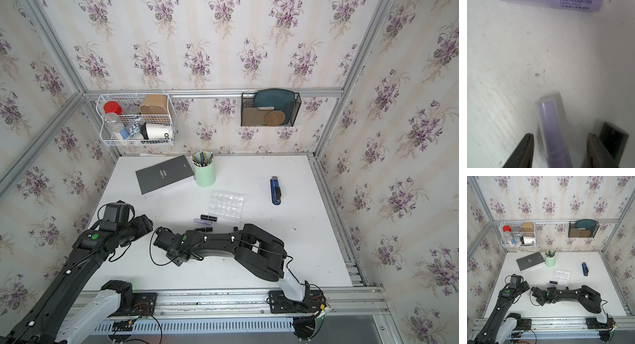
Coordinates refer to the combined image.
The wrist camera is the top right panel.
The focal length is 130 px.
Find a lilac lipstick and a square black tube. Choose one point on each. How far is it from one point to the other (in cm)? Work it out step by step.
Lilac lipstick: at (554, 132), depth ≈ 9.9 cm
Square black tube: at (615, 138), depth ≈ 9.9 cm
Difference in the image plane ≈ 4.7 cm
Depth difference = 9.9 - 9.9 = 0.0 cm
Straight-line distance = √(difference in the image plane² + depth difference²) = √(4.7² + 0.0²) = 4.7 cm
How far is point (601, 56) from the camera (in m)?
0.115
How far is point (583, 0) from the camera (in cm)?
10.0
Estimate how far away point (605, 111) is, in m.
0.115
